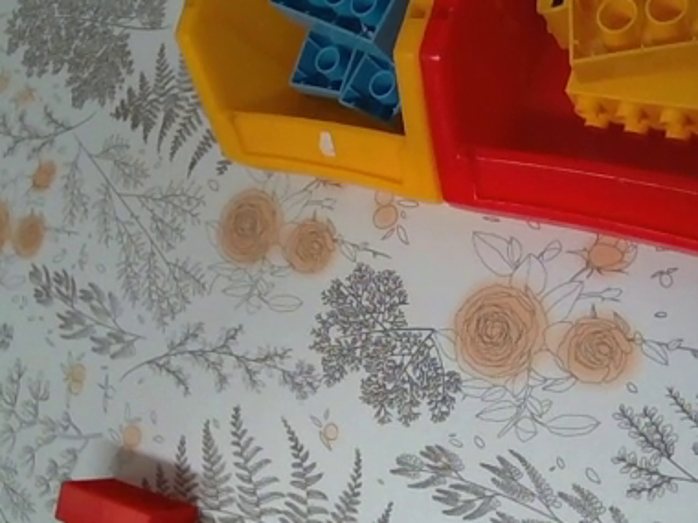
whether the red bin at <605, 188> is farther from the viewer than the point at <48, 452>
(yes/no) no
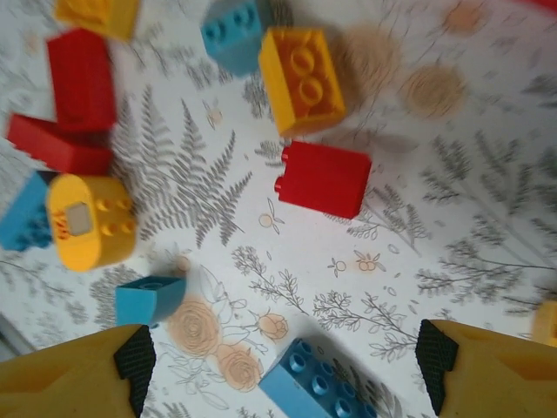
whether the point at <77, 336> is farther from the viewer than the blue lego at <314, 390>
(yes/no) yes
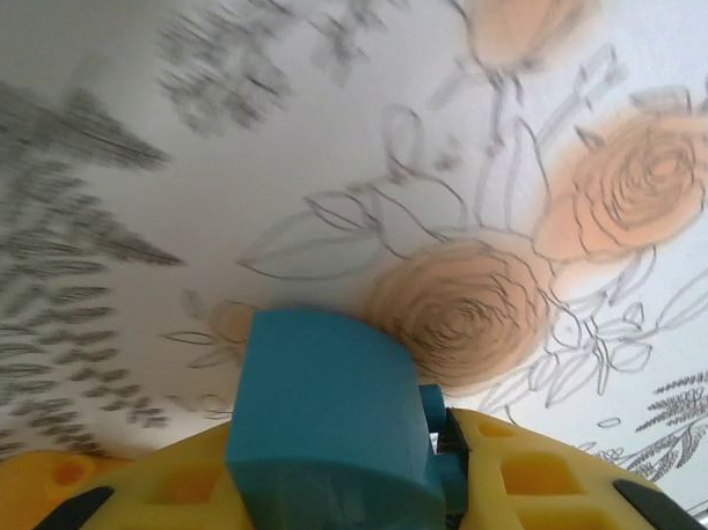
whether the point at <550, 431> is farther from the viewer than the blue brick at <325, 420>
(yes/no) yes
